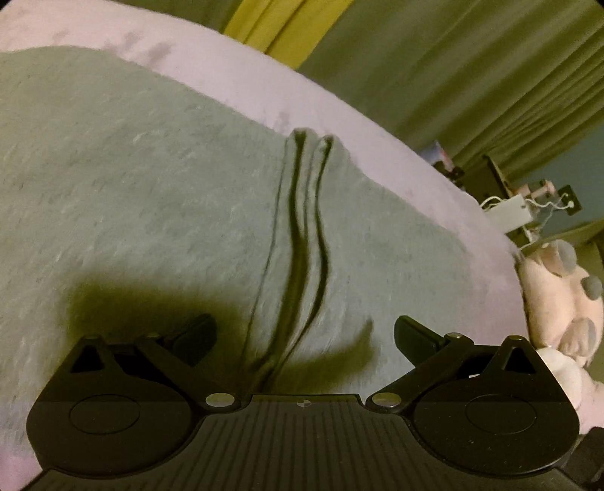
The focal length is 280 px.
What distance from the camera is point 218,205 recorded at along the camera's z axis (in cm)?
15.7

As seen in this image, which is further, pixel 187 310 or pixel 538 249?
pixel 538 249

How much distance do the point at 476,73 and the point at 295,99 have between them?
1.033m

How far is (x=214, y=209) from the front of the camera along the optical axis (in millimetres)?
154

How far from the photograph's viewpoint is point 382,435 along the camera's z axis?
5.0 cm

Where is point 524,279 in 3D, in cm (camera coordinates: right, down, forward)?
(52.3, 6.8, 54.1)

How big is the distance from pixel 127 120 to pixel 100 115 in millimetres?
20

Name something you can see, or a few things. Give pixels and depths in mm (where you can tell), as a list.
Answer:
- pink blanket (340, 113): 373 mm
- pink plush toy (555, 298)

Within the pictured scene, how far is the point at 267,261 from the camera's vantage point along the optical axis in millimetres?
163

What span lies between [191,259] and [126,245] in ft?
0.113

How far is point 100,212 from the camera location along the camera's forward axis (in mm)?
112

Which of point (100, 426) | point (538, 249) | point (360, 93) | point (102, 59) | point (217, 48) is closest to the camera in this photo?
point (100, 426)

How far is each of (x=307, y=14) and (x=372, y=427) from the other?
111.2 centimetres

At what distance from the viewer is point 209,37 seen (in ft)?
0.893

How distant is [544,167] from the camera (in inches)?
44.12

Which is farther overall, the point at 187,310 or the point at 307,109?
the point at 307,109

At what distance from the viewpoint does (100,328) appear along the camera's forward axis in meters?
0.099

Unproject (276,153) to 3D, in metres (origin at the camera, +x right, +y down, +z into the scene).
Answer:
(-0.023, -0.071, 0.197)
